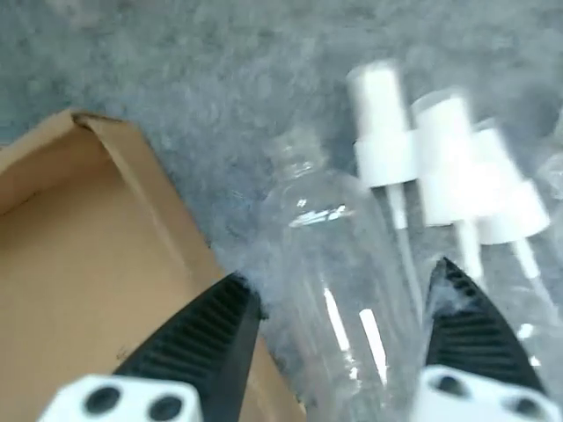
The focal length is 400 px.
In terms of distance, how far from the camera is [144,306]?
167mm

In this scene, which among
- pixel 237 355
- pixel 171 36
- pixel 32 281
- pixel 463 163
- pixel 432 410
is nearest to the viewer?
pixel 432 410

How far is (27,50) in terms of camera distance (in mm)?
155

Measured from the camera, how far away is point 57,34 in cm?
15.3

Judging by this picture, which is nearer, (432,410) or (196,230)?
(432,410)

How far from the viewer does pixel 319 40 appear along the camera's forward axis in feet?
0.475

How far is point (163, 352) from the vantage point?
3.57 inches

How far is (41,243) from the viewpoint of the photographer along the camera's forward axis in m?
0.166

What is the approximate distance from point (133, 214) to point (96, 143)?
0.032 meters

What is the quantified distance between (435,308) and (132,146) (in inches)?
4.39

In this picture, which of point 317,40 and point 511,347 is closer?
point 511,347

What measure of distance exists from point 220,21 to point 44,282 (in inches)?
5.08

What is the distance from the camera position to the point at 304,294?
0.160m

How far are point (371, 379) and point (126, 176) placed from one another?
12.2 centimetres

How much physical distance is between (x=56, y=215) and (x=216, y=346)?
10.6cm

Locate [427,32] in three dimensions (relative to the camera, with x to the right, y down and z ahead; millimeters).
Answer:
(52, -63, 141)

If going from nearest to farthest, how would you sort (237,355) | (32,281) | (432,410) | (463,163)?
(432,410) → (237,355) → (463,163) → (32,281)

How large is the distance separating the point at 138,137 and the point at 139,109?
0.040ft

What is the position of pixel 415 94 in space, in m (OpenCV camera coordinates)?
(0.049, -0.042, 0.145)

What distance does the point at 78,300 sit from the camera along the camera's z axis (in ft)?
0.556

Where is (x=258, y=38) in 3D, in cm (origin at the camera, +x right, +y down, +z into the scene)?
(-0.8, -6.3, 14.7)

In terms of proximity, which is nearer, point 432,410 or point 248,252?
point 432,410

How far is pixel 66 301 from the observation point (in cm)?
17.0
